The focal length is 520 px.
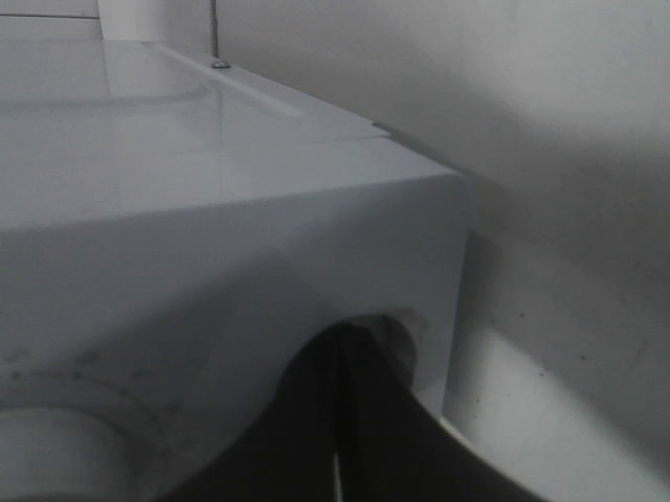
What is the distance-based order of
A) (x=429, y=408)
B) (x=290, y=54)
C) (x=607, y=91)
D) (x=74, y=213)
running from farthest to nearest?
(x=290, y=54)
(x=429, y=408)
(x=607, y=91)
(x=74, y=213)

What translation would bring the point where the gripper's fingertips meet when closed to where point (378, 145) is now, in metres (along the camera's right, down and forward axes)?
(0.010, -0.051, 0.004)

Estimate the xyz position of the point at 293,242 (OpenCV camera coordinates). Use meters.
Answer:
(-0.007, 0.002, 0.095)

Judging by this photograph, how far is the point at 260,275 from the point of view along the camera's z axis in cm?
9.4

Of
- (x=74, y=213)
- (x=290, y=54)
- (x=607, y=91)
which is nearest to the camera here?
(x=74, y=213)

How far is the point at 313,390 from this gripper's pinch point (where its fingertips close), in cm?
3.3

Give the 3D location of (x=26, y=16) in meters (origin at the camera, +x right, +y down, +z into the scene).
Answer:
(-0.395, -0.275, 0.677)

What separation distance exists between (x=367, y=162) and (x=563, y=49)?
1.78 inches

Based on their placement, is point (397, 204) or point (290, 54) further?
point (290, 54)

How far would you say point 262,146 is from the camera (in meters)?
0.117

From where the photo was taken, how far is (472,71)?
13.0 cm

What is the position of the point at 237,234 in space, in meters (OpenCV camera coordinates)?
(-0.017, 0.001, 0.089)

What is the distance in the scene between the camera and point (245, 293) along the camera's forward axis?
0.307ft

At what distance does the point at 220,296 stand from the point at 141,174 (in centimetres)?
2.7

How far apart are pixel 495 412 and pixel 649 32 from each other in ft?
0.321

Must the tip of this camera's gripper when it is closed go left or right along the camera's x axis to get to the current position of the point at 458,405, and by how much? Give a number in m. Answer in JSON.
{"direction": "right", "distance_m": 0.036}

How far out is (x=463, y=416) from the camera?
6.08 inches

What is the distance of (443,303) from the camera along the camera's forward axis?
119 mm

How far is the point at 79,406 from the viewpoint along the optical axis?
0.085 metres

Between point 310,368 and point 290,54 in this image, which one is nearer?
point 310,368

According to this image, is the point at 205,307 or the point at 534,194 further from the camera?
the point at 534,194

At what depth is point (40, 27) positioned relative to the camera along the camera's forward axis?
2.251 ft

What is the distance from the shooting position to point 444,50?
0.453ft

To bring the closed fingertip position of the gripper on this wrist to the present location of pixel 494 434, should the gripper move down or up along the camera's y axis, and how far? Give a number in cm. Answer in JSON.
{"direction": "down", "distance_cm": 2.4}

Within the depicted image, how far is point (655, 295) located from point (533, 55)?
5.5cm
